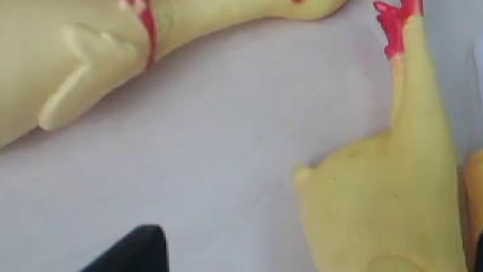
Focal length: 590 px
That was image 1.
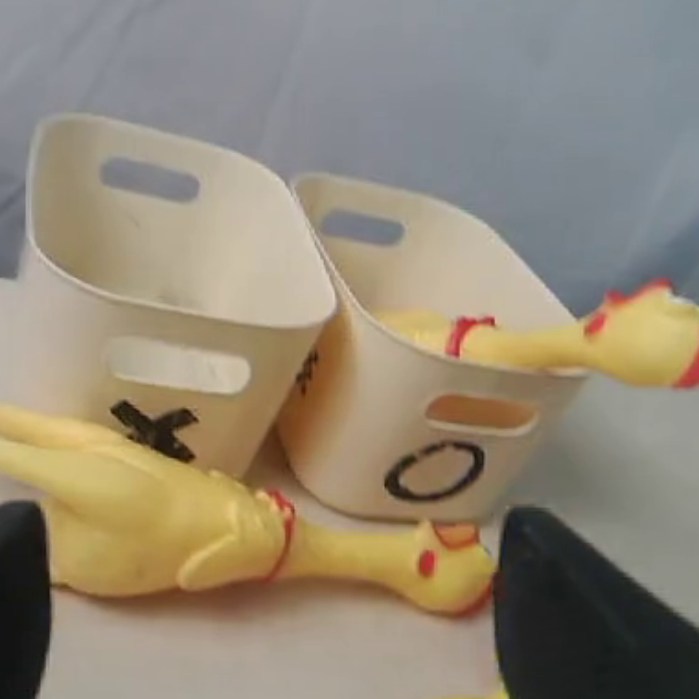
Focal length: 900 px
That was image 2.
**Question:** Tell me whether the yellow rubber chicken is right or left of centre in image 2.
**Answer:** Left.

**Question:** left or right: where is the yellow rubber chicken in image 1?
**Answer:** Right.

